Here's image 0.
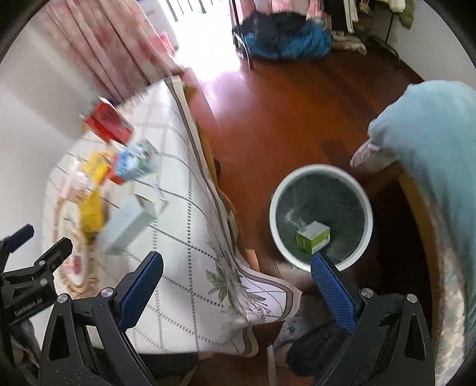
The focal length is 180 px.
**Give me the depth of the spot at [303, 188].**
About 45.2 centimeters

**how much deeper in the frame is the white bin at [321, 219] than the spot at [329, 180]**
About 13.6 centimeters

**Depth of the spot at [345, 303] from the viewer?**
About 6.1 centimeters

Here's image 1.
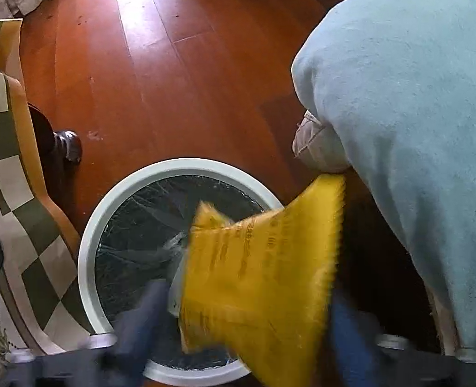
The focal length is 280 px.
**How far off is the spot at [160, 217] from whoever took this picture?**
About 38.3 centimeters

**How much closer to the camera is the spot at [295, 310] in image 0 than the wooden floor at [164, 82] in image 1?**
34.2 centimeters

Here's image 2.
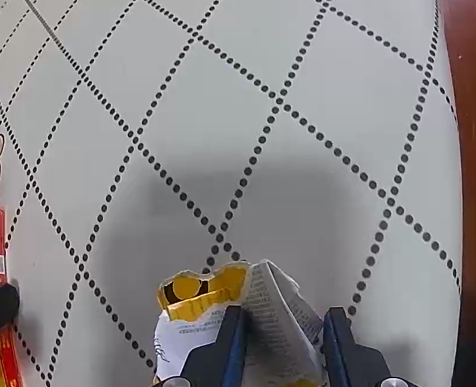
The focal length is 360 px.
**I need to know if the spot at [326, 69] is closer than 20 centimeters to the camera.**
Yes

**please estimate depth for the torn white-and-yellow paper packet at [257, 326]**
About 11.2 centimeters

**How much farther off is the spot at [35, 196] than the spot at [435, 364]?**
About 6.0 centimeters

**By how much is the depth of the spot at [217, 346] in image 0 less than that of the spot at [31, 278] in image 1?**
10.0 centimeters

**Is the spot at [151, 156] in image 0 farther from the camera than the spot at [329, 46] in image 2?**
Yes

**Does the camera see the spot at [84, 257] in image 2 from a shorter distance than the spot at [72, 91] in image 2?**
Yes

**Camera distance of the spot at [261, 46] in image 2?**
About 16.1 centimeters

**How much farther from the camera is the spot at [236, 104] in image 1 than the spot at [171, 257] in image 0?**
40.1 centimeters

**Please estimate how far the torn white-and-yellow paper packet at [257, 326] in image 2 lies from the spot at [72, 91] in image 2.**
About 15.9 centimeters

